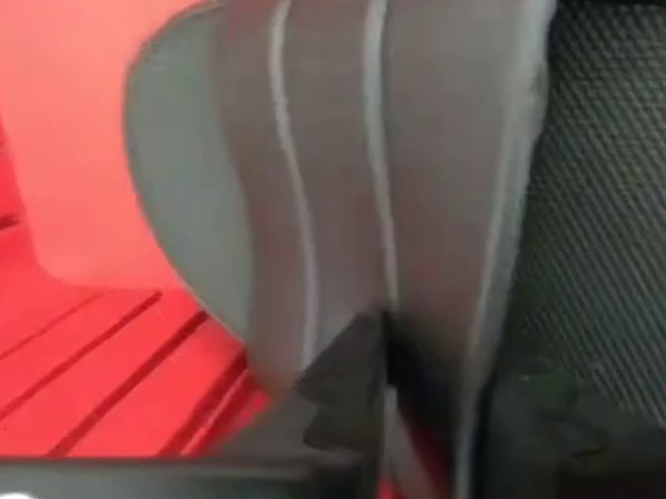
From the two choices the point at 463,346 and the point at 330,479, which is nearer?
the point at 330,479

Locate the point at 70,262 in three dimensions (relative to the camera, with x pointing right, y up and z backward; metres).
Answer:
(-0.116, -0.005, -0.266)

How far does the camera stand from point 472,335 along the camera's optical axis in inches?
3.51

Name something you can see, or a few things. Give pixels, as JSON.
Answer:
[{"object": "ribbed band strap", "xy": [355, 176]}]

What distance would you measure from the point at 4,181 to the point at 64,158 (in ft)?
0.102

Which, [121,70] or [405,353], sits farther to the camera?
[121,70]

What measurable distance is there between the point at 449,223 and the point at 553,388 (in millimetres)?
27

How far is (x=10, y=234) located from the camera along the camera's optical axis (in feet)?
0.849

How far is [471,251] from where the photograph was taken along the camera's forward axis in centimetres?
8.2

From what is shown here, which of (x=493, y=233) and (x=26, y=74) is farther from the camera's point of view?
(x=26, y=74)

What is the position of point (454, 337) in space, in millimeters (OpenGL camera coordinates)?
(18, -13, -87)

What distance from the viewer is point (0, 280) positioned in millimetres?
241

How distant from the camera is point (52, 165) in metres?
0.254

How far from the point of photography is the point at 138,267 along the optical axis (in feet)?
0.841

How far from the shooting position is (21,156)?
25.7cm

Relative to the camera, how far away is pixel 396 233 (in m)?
0.096

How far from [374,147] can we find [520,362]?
40mm

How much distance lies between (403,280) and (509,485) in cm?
3.6
